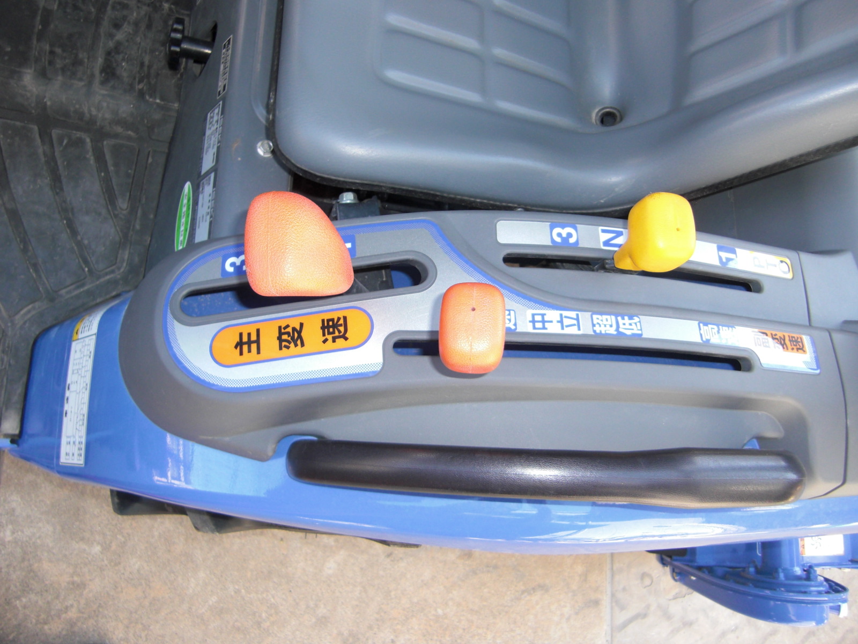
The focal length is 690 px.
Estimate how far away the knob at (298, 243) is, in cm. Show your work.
Edge pixels: (244, 258), (351, 258)
Physical size: about 7.0 cm
Size in pixels = 351 - 244 = 107 px
Depth = focal length * physical size / size in pixels = 690 * 7.0 / 107 = 45.1 cm
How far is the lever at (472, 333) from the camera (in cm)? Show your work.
Edge pixels: (471, 282), (471, 373)
Physical size: about 6.1 cm
Size in pixels = 373 - 282 = 91 px
Depth = focal length * physical size / size in pixels = 690 * 6.1 / 91 = 46.3 cm
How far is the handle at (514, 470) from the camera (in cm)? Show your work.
Edge pixels: (289, 467), (804, 480)
Physical size: about 38.0 cm
Size in pixels = sqrt((804 - 289)^2 + (480 - 467)^2) = 515 px
Depth = focal length * physical size / size in pixels = 690 * 38.0 / 515 = 50.9 cm
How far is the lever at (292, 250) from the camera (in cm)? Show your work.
Edge pixels: (244, 257), (351, 257)
Physical size: about 7.0 cm
Size in pixels = 351 - 244 = 107 px
Depth = focal length * physical size / size in pixels = 690 * 7.0 / 107 = 45.1 cm
